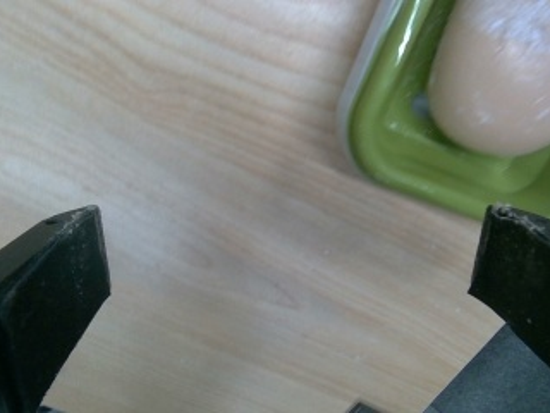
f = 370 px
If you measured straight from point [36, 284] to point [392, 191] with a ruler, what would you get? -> 13.9 centimeters
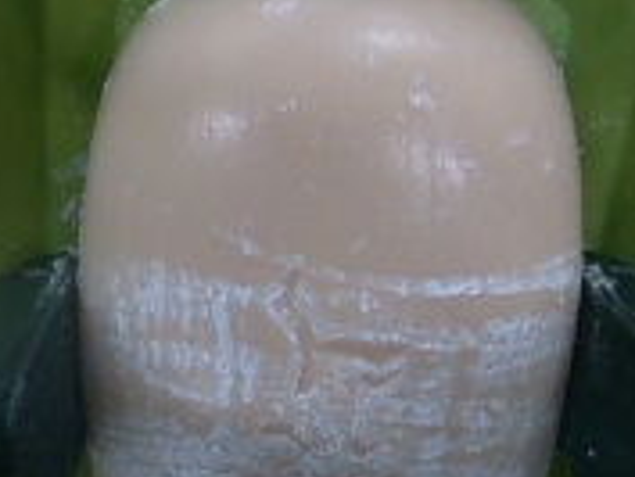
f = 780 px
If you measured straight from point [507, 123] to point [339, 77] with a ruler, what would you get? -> 1.7 centimeters
